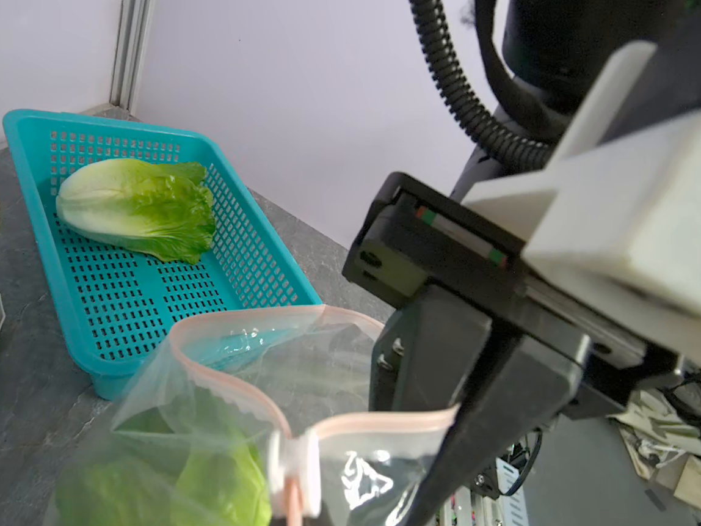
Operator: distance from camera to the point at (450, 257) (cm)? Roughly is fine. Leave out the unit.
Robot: 12
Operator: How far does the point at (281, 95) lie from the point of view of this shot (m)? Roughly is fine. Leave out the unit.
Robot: 0.74
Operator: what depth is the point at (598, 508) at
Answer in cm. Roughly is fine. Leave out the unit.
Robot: 65
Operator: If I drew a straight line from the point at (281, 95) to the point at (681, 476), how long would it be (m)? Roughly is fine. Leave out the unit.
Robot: 0.95
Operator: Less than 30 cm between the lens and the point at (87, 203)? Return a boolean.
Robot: false
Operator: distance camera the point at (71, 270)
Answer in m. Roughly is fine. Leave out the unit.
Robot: 0.44
